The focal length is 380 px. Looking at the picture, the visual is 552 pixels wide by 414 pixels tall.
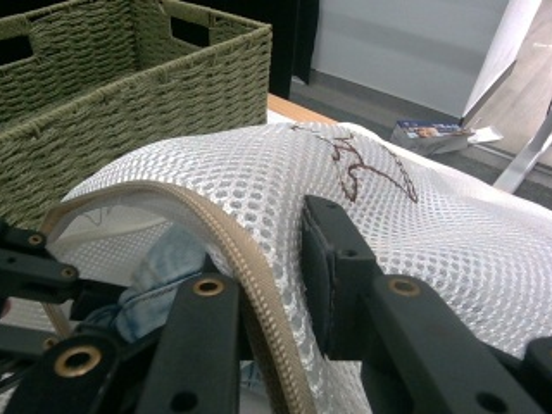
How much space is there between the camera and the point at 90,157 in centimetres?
28.2

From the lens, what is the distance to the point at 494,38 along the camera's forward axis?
4.290ft

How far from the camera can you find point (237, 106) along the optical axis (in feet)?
1.269

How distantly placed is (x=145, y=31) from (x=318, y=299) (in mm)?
520

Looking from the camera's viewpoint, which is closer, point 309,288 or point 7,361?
point 309,288

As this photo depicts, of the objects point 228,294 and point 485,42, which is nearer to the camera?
point 228,294

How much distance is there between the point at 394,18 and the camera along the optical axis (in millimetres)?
1439

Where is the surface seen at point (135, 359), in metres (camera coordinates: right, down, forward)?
(-0.023, 0.025, 0.061)

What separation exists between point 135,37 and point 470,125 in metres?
1.491

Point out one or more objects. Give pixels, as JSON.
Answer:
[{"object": "mesh", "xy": [423, 226]}, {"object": "denim", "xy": [164, 266]}]

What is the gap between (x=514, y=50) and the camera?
175.0cm

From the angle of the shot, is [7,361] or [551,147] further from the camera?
[551,147]

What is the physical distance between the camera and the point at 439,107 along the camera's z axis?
60.36 inches

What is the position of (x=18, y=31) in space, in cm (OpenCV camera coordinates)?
(-29.0, -19.7, 40.0)

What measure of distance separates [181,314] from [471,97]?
166.7cm

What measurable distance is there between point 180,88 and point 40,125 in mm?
120

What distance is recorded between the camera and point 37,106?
1.485ft

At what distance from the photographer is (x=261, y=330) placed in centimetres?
7.6
